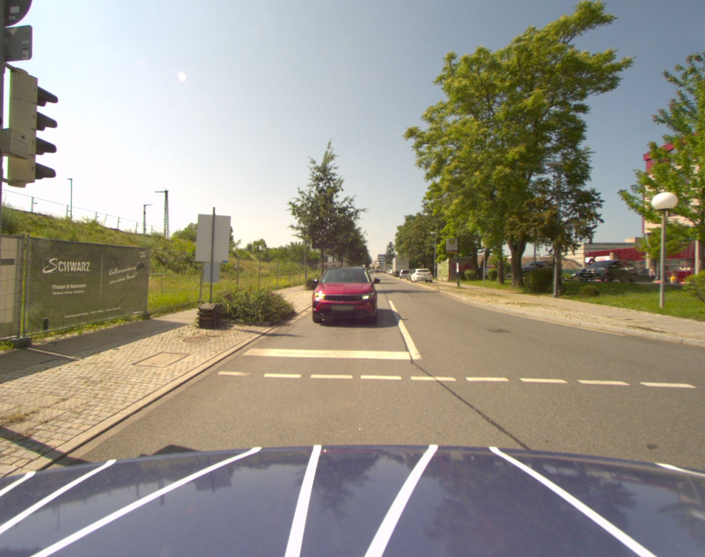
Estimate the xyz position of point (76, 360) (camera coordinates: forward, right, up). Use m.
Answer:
(5.52, -4.83, -1.42)

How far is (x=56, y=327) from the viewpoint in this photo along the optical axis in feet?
20.4

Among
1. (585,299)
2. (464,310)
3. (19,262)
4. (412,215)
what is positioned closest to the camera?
(19,262)

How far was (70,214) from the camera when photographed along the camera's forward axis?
31.3m

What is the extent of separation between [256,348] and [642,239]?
40.5 m

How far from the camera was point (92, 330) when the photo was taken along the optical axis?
7.46 m

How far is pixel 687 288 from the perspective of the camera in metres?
10.1

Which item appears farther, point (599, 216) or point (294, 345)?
point (599, 216)

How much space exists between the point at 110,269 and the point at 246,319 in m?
3.44

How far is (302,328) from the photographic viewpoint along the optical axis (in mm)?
9406

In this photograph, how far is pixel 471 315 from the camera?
12.0 m

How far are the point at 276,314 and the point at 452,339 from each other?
16.0 feet

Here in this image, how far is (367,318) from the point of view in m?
9.39

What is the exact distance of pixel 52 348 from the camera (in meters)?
6.08

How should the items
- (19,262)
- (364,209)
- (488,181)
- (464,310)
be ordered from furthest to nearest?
(364,209)
(488,181)
(464,310)
(19,262)

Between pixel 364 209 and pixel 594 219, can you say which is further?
pixel 364 209

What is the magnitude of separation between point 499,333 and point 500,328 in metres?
0.64

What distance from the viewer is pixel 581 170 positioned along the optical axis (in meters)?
17.0

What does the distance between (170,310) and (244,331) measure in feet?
11.9

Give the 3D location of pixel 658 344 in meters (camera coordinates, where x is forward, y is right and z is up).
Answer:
(7.64, 6.08, -1.32)

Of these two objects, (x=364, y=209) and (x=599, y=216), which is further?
(x=364, y=209)

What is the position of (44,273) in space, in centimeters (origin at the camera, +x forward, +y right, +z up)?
(582, -575, 9)

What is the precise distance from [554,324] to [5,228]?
2401 centimetres
